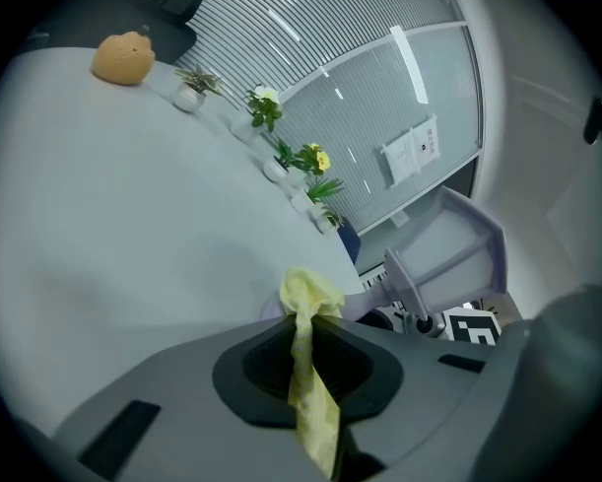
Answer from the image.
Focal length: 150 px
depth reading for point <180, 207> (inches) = 4.2
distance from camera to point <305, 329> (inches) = 3.8
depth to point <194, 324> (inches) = 2.8
